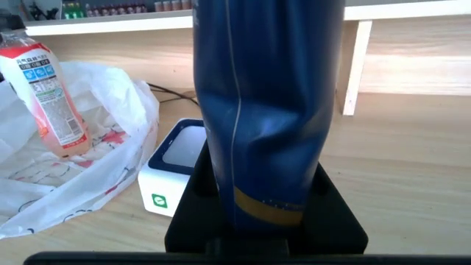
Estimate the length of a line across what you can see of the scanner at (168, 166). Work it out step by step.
True span ≈ 12.2 cm
Endpoints: (148, 211), (191, 118)
Apparent span = √((191 - 148)² + (211 - 118)²) = 102 px
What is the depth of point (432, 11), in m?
0.303
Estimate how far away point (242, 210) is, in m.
0.064
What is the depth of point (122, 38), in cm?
55.6
